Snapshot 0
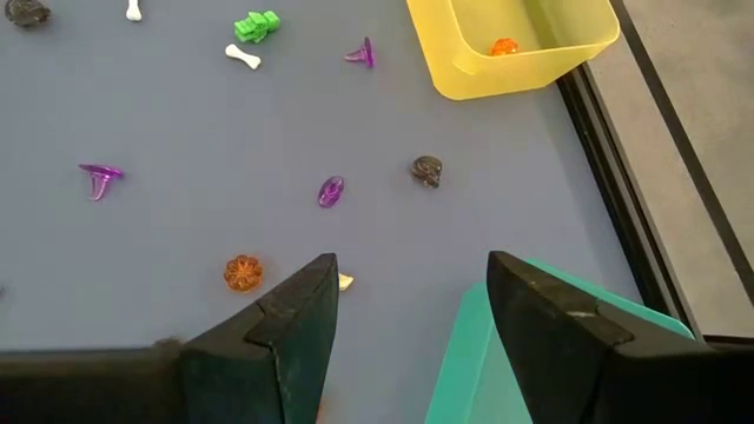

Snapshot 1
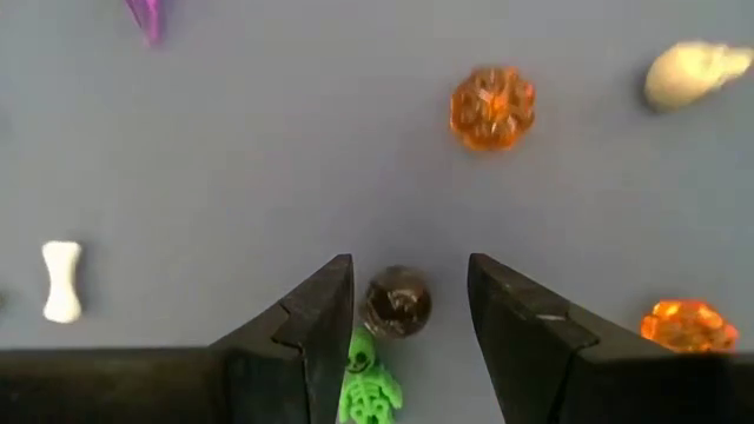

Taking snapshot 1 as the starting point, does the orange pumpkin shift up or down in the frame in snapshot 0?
Down.

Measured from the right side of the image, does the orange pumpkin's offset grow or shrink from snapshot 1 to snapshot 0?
Grow.

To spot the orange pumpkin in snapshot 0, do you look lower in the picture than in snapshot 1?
Yes.

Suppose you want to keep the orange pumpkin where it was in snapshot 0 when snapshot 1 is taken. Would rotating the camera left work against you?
Yes.

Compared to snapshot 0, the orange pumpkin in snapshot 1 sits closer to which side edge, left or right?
Right.

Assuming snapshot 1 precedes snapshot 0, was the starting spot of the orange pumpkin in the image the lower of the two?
No.

